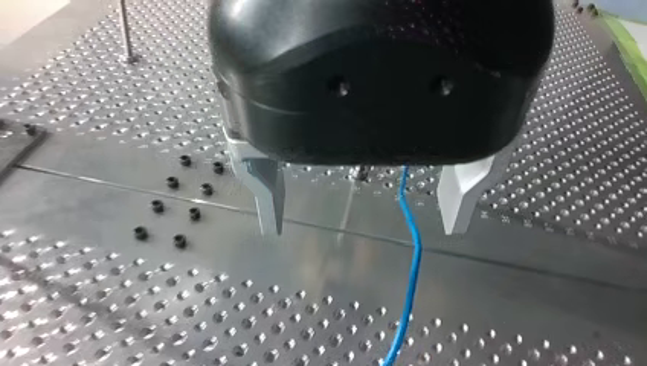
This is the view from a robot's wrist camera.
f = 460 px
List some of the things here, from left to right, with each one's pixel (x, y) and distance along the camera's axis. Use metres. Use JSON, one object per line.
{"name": "metal rod", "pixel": [128, 55], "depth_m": 0.527}
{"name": "small black screw", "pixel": [141, 234], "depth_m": 0.349}
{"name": "small black screw", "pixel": [157, 206], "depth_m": 0.371}
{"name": "small black screw", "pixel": [180, 240], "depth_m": 0.354}

